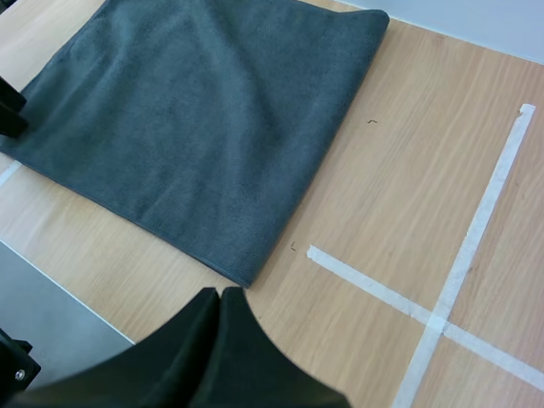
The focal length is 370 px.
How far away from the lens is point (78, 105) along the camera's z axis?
41.9 cm

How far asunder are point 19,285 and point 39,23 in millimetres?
367

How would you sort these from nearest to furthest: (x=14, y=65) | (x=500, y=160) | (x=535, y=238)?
(x=535, y=238), (x=500, y=160), (x=14, y=65)

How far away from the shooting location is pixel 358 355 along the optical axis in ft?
0.953

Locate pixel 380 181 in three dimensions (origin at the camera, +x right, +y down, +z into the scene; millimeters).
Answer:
(103, -21, 351)

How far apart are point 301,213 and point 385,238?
0.256 feet

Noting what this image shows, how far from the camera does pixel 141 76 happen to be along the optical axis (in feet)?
1.407

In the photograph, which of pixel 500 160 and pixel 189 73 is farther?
pixel 189 73

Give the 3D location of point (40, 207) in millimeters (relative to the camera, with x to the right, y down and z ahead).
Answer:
(-239, 3, 374)

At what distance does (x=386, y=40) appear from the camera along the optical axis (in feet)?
1.389

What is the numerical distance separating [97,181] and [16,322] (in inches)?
5.92

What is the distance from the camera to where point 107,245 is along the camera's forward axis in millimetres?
350

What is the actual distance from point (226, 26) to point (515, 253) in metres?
0.393

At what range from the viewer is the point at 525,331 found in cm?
28.6

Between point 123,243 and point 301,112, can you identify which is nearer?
point 123,243

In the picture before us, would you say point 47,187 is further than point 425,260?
Yes

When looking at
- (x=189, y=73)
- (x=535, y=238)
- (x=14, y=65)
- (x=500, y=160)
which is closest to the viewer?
(x=535, y=238)

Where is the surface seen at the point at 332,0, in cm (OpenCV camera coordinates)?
(7.6, -25.5, 46.0)

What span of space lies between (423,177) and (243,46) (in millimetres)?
255

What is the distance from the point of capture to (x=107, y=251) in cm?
34.7

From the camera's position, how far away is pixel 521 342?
0.283 metres

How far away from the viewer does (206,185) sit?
0.360 meters

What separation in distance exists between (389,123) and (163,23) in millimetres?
310
